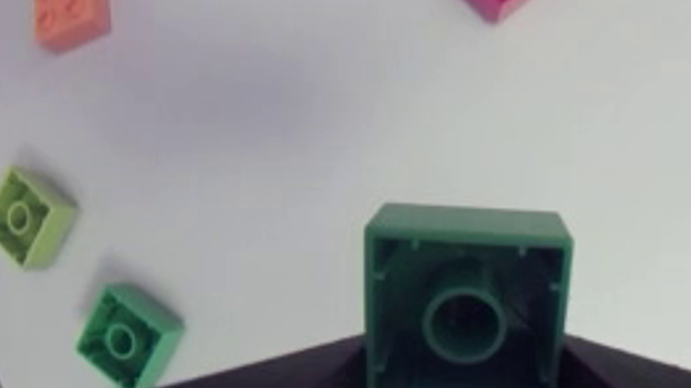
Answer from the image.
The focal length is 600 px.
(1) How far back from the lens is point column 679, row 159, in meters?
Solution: About 0.212 meters
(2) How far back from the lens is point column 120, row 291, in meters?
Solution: About 0.220 meters
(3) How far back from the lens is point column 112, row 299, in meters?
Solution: About 0.223 meters
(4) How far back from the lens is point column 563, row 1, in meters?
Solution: About 0.226 meters
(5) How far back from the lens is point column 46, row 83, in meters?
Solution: About 0.257 meters
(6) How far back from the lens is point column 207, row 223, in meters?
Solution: About 0.238 meters
